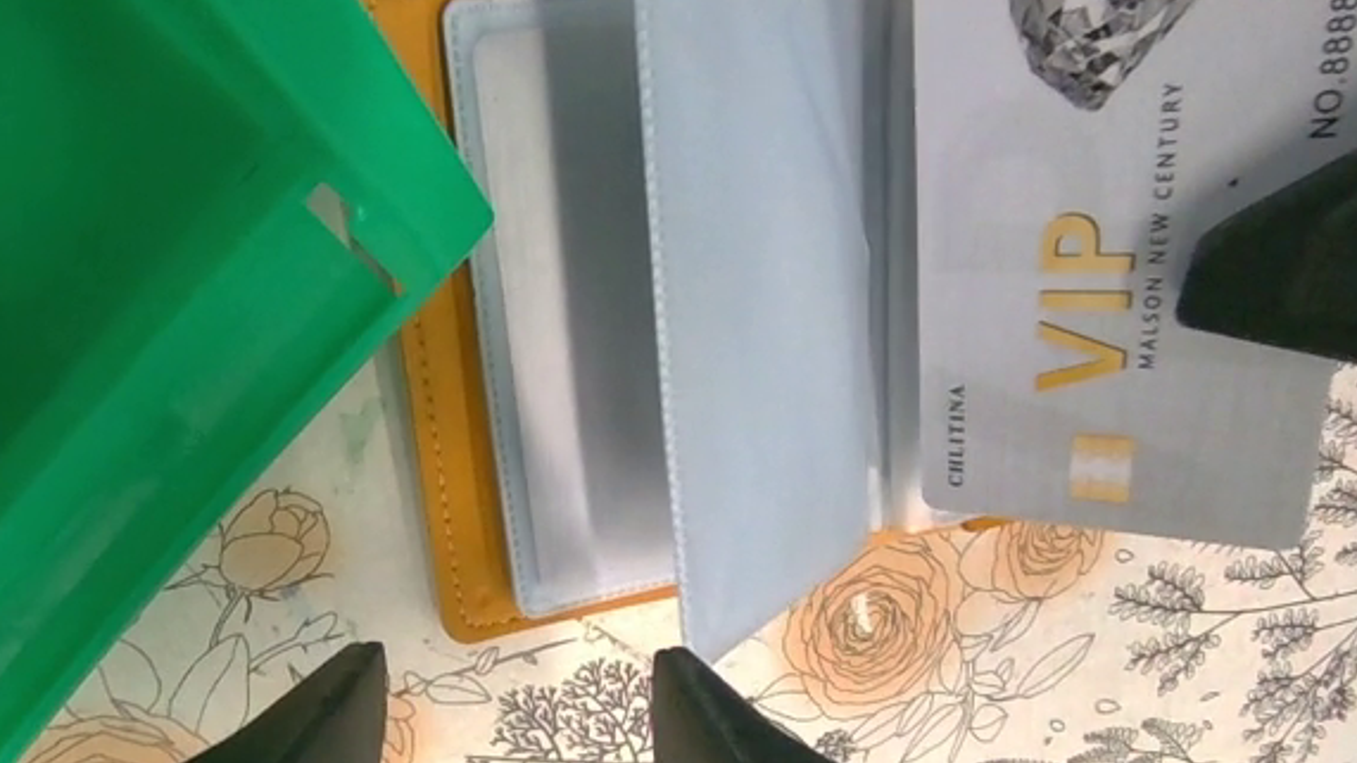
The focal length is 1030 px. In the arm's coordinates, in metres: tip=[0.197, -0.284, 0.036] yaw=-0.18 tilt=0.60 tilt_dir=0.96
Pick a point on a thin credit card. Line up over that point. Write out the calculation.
Thin credit card: at (1141, 84)
Going straight down, the gripper lands at: (472, 586)
Error right in the picture ≈ 0.077 m
Error up in the picture ≈ 0.078 m
Picture right, in the arm's axes = (cos(yaw), sin(yaw)) = (cos(-0.18), sin(-0.18)) = (0.984, -0.179)
Picture up, in the arm's axes = (-sin(yaw), cos(yaw)) = (0.179, 0.984)
Move = error right × picture right + error up × picture up = 0.077 × (0.984, -0.179) + 0.078 × (0.179, 0.984) = (0.090, 0.063) m
New position = tip + move = (0.197, -0.284) + (0.090, 0.063) = (0.287, -0.221) m
Distance to move = √(0.090² + 0.063²) = 0.110 m
Lined up before moving (within 0.02 m)? 0.110 ≥ 0.02, so no
